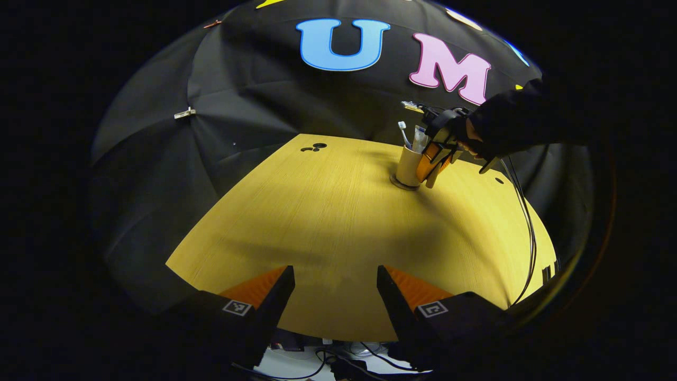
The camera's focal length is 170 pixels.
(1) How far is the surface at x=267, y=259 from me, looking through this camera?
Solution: 233 mm
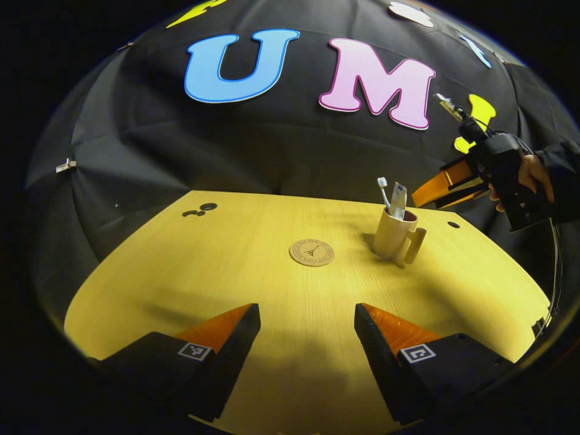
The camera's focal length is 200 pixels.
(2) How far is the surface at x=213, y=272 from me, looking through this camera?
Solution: 290 mm
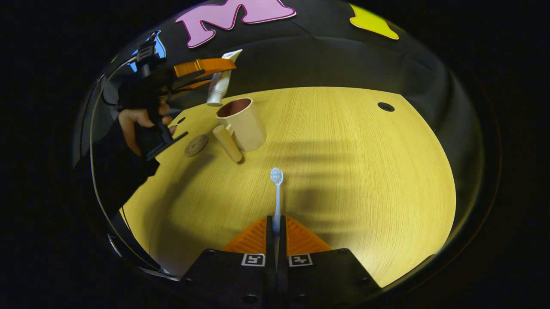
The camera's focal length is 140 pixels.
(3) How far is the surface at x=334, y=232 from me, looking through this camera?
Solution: 155 mm
